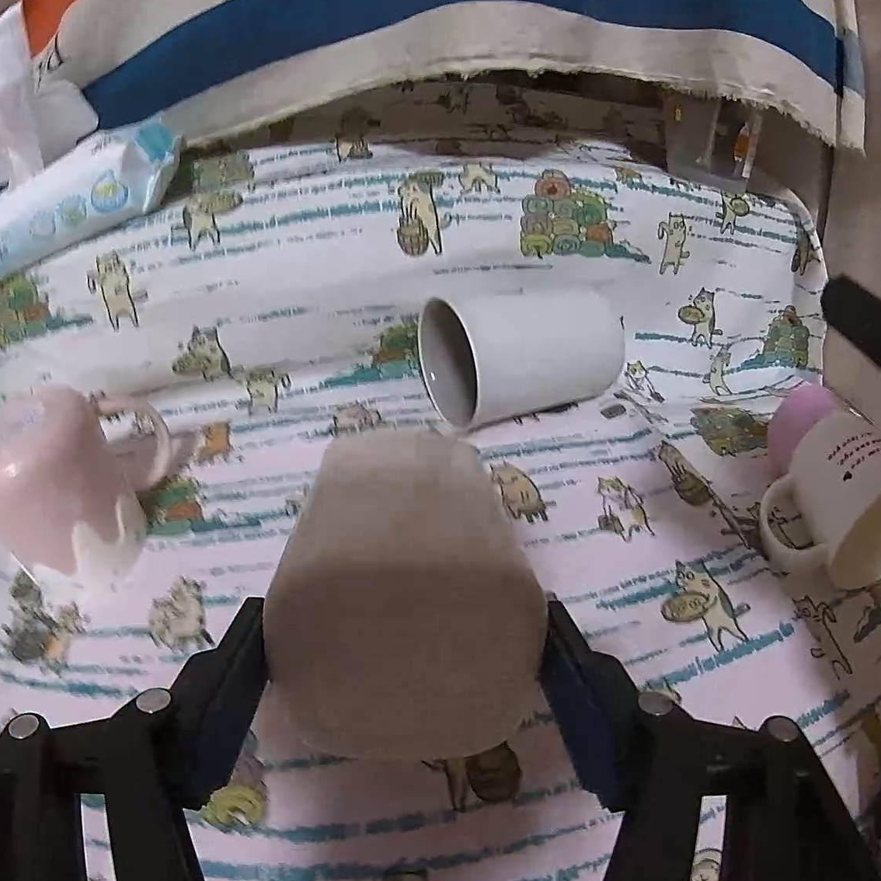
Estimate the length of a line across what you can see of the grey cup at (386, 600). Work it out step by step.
True size ≈ 6.0 cm
Opposite edges: (266, 648), (522, 548)
Apparent size = √((522 − 266)² + (648 − 548)²) = 275 px
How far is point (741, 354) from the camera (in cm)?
36.1
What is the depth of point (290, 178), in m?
0.252
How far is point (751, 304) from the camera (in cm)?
32.6
